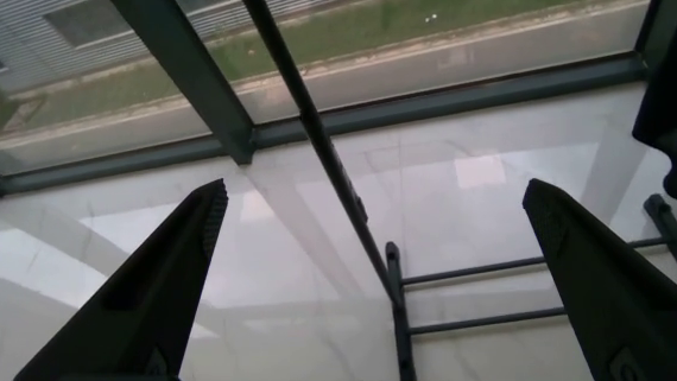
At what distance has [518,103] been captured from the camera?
4.883ft

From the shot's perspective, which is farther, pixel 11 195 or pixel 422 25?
pixel 11 195

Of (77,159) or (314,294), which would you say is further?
(77,159)

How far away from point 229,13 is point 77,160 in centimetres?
115.5

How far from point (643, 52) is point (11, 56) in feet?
7.493

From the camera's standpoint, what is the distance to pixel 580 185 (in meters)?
1.221

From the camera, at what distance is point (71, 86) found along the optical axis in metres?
1.554

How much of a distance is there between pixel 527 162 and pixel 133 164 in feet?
5.523

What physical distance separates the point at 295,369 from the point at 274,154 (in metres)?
0.877

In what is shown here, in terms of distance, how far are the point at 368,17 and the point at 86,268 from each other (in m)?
1.461

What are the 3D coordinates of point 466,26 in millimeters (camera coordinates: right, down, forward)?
(463, -594, 1408)

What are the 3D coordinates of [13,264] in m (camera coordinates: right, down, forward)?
(-1.400, 0.318, 1.658)

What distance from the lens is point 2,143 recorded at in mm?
1793

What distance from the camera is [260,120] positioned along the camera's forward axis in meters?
1.735

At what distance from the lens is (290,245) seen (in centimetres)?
139.3

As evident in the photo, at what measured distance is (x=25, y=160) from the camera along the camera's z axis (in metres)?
1.887

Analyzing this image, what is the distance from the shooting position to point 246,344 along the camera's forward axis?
121.0 cm

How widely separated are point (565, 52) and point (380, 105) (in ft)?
2.395

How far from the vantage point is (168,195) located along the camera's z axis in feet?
5.571

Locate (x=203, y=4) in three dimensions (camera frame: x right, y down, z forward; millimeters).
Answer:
(-456, -632, 1324)
